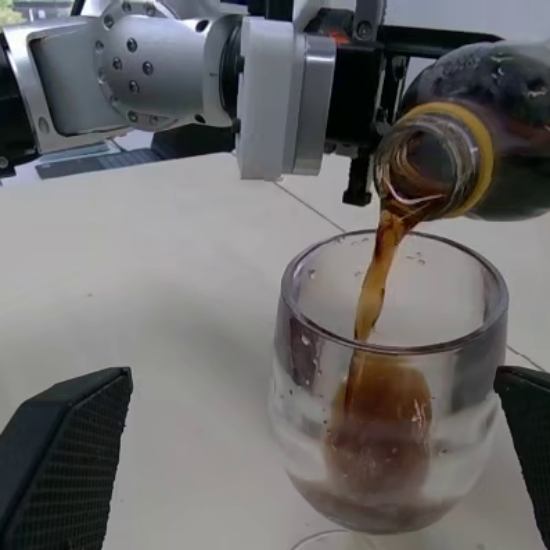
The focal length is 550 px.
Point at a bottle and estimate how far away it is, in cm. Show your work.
Pixel: (506, 93)
Edge pixels: (512, 44), (527, 216)
Span in the image = √((527 − 512)² + (216 − 44)²) = 173 px
Real span ≈ 4.5 cm
Distance = focal length × real span / span in the image = 550 × 4.5 / 173 = 14.3 cm
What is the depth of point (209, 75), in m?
0.219
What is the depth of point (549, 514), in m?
0.085
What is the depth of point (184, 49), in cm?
21.5
